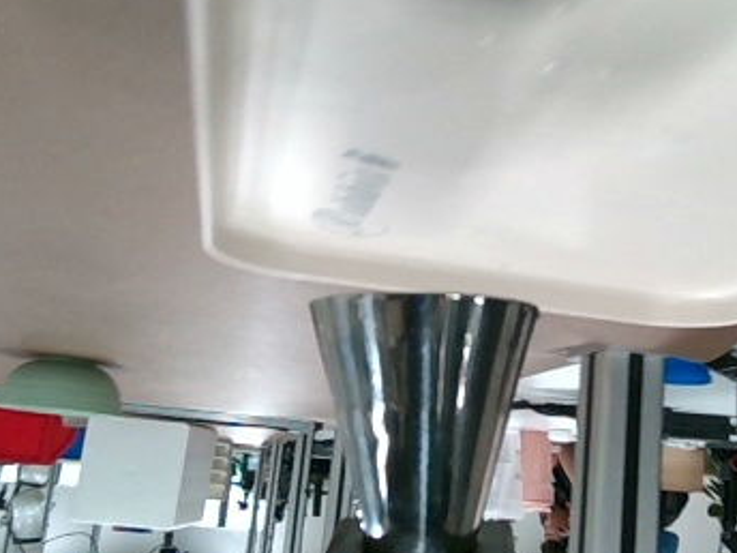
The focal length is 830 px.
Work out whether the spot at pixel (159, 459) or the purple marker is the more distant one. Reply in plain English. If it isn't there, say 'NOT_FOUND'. NOT_FOUND
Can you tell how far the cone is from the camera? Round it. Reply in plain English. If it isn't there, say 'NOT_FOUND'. It's roughly 5in from the lens.
